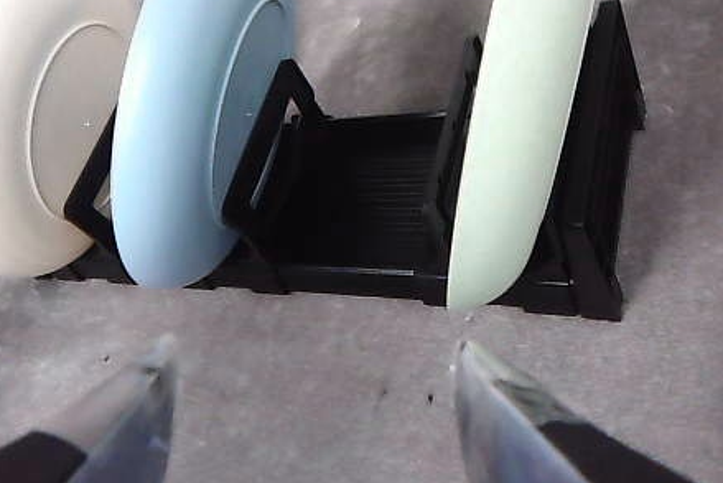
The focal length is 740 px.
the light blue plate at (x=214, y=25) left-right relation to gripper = left
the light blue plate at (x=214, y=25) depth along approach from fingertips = 19.9 cm
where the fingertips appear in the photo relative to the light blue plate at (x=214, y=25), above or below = below
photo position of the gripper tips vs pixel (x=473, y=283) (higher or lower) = lower
